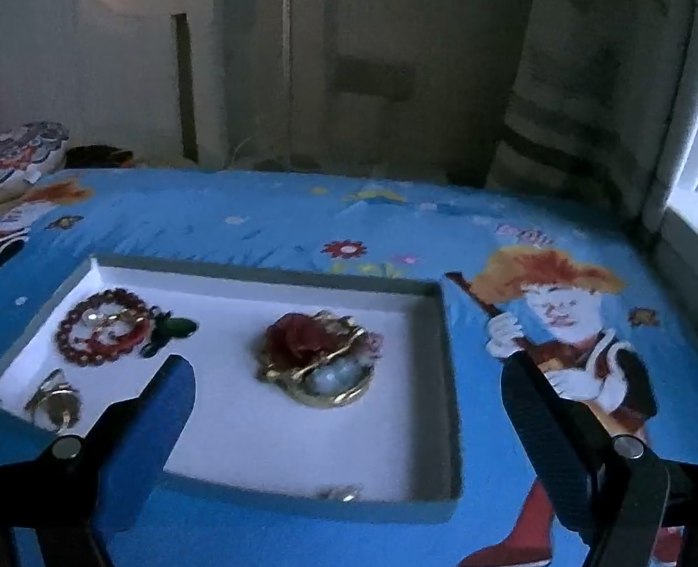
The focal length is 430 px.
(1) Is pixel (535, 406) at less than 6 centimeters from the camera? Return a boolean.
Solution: False
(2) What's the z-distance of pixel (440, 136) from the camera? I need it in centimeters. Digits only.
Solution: 94.0
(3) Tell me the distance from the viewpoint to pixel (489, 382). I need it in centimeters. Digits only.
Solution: 28.0
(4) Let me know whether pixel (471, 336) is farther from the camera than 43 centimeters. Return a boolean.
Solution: False
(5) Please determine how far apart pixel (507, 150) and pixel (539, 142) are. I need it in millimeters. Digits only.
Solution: 77
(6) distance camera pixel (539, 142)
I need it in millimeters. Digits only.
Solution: 623
